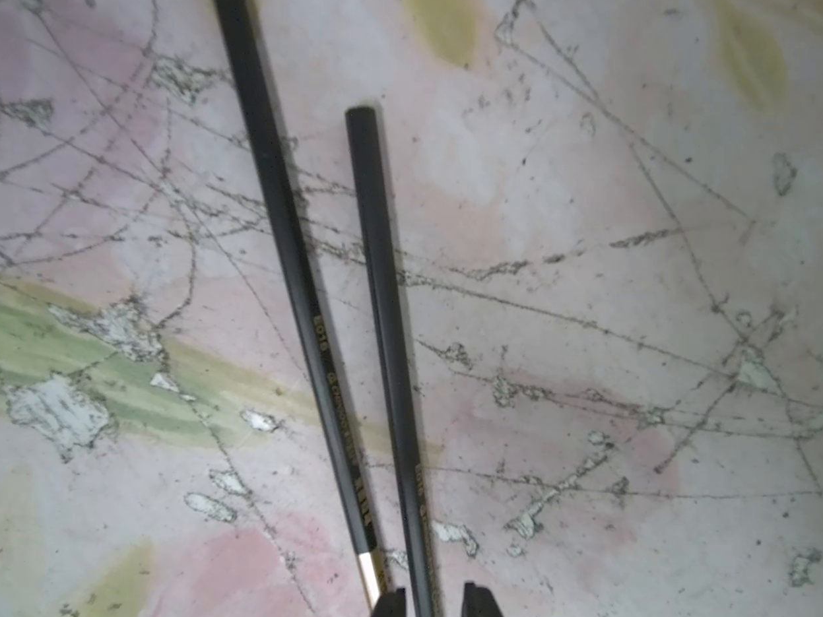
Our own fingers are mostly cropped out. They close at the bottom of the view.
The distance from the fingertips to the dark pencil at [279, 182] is 0.10 m.
